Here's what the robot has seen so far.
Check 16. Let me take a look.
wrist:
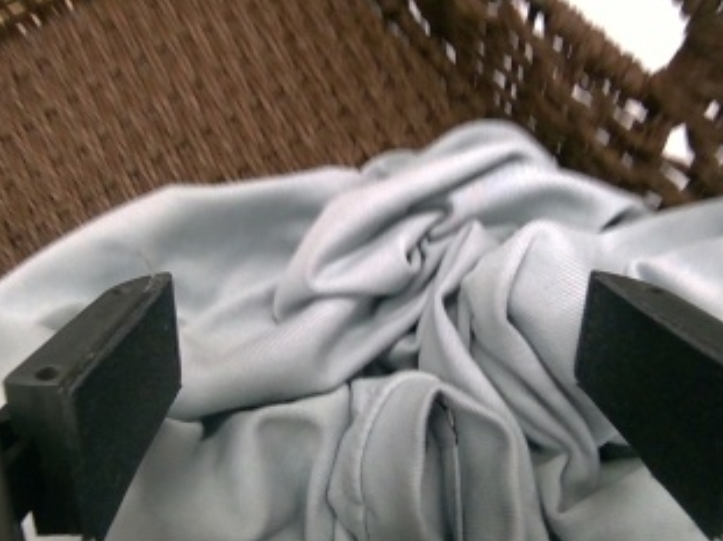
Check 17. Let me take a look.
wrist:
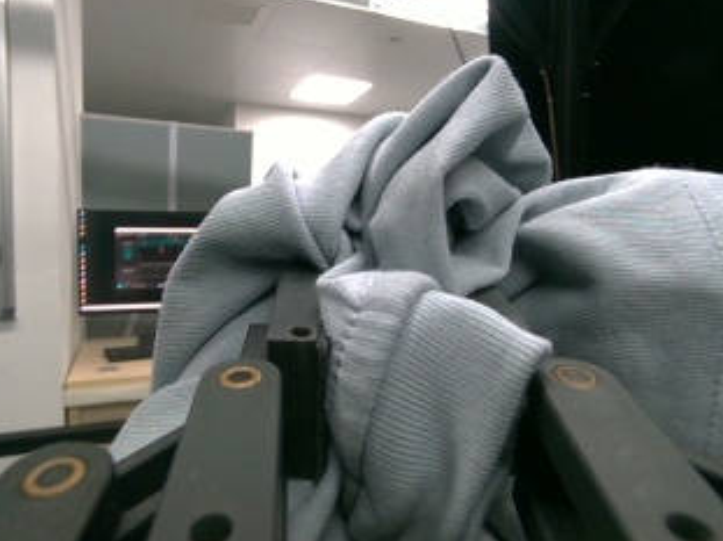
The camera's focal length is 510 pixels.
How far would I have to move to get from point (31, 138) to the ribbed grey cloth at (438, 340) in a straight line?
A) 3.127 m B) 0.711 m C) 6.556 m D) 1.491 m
D
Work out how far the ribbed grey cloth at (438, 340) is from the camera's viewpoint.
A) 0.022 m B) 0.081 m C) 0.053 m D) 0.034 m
B
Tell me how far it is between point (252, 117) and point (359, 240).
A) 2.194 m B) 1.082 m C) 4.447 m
C
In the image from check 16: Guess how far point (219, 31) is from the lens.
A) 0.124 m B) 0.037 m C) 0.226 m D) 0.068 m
C
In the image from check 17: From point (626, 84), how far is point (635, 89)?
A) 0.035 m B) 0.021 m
A
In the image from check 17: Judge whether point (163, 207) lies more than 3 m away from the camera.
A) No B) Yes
A
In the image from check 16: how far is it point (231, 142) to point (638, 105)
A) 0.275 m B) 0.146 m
B
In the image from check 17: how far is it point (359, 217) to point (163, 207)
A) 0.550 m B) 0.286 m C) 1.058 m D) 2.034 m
D
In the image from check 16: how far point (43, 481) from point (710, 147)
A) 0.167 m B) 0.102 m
A
